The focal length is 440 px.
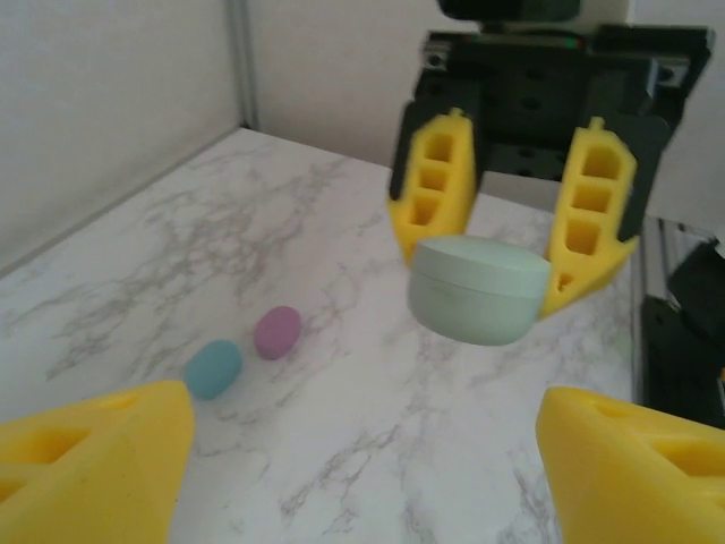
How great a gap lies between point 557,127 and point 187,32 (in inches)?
28.29

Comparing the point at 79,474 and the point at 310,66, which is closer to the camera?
the point at 79,474

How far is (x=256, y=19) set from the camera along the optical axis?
0.784 metres

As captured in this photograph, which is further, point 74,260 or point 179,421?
point 74,260

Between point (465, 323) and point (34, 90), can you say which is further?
point (34, 90)

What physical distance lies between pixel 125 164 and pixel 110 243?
166mm

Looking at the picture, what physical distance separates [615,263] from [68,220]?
69.7cm

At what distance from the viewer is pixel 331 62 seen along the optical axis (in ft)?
2.536

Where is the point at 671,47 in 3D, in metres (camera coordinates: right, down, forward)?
(0.101, -0.073, 0.142)

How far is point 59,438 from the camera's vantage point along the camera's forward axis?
0.071 m

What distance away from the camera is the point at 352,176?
74.2 cm

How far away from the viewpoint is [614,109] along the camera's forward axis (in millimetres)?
138

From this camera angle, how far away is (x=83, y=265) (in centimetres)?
54.7

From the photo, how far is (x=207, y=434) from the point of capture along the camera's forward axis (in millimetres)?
395

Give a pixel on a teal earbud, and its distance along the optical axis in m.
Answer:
[213, 367], 0.418 m

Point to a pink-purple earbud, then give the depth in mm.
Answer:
(276, 331), 455 mm

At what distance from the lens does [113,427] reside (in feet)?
0.230

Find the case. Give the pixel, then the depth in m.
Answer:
[476, 289], 0.115 m

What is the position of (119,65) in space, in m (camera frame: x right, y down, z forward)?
(-0.338, -0.289, 0.613)

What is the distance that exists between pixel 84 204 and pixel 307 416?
479 mm
